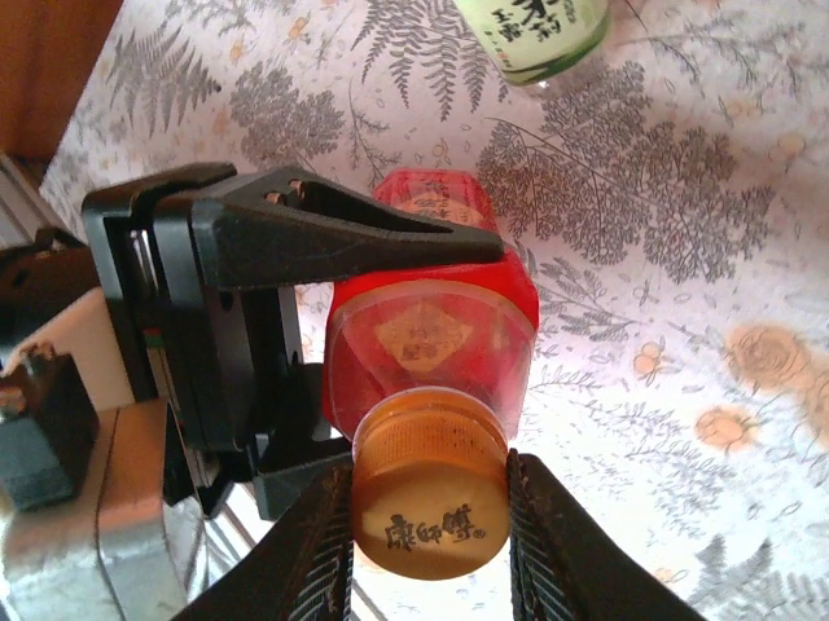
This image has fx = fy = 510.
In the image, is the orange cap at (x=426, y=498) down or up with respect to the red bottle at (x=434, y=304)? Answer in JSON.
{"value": "down"}
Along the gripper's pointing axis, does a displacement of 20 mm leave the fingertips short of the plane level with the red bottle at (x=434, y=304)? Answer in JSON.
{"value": true}
